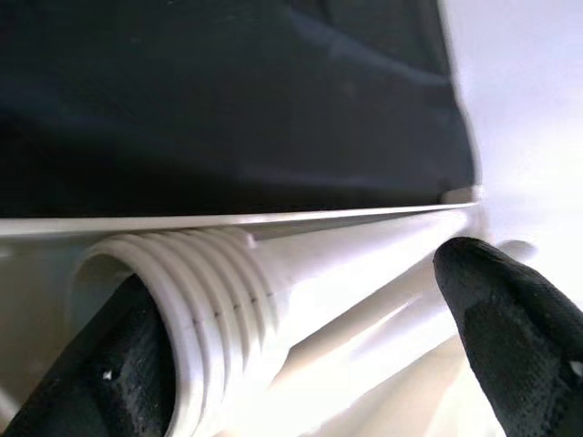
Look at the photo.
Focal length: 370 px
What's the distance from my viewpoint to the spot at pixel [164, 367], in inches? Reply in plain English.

Around 2.7 inches.

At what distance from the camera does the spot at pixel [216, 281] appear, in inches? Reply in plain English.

2.9 inches from the camera.

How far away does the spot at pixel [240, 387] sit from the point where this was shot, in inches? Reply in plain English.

3.1 inches, roughly.

